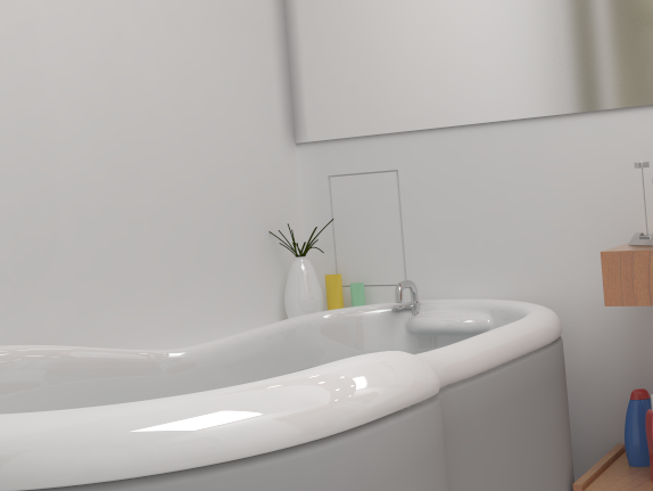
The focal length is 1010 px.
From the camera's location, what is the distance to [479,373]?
78.8 inches

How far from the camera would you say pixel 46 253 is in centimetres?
225

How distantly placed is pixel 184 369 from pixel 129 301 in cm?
32

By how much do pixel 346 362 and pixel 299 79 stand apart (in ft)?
5.74

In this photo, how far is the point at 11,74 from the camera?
2179 mm

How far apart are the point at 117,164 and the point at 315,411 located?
4.26ft

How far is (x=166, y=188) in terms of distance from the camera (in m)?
2.58

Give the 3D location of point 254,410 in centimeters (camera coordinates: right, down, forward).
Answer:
(-9, 20, 126)

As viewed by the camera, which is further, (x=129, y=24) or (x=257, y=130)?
(x=257, y=130)

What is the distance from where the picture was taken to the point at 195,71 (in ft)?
8.81

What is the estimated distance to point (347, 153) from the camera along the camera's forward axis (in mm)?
2983

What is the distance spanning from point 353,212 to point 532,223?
1.85ft

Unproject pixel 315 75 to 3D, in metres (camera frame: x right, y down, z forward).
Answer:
(-0.03, -0.51, 3.01)

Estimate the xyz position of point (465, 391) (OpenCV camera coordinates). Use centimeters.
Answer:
(27, 28, 195)

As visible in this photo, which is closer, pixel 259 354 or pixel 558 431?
pixel 558 431

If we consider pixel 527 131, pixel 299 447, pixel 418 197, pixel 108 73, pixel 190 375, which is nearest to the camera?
pixel 299 447

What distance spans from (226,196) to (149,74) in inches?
16.5

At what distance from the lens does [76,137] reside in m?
2.33

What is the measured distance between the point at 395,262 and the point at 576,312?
1.81ft

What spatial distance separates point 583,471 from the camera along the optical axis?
2681 millimetres

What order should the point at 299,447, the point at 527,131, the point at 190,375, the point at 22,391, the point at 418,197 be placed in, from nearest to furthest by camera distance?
1. the point at 299,447
2. the point at 22,391
3. the point at 190,375
4. the point at 527,131
5. the point at 418,197

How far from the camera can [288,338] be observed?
2.59 m
